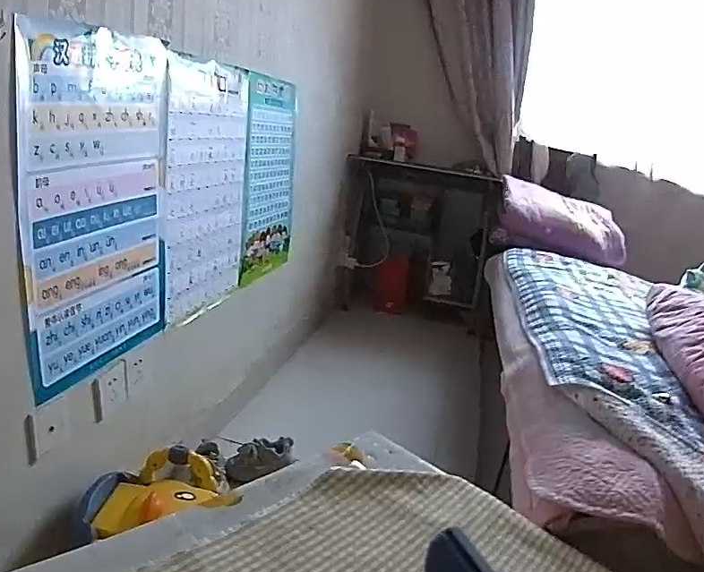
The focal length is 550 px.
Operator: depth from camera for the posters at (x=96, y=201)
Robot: 0.82m.
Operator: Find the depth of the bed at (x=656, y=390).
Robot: 0.93m.
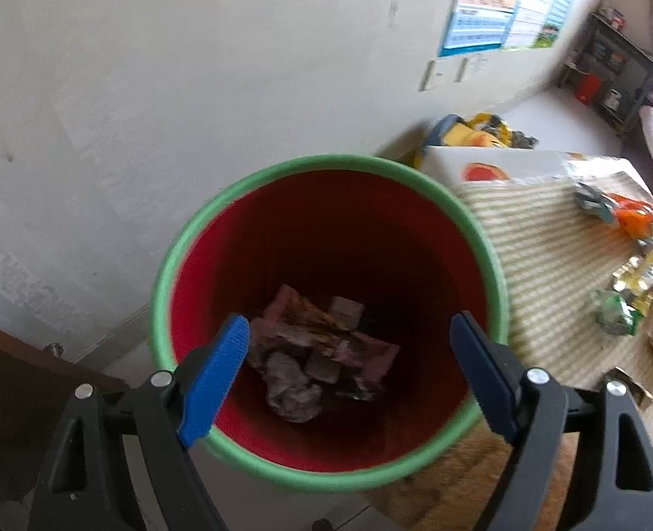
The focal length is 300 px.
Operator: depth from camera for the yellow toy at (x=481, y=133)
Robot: 0.70m.
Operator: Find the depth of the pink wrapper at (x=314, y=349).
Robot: 0.35m.
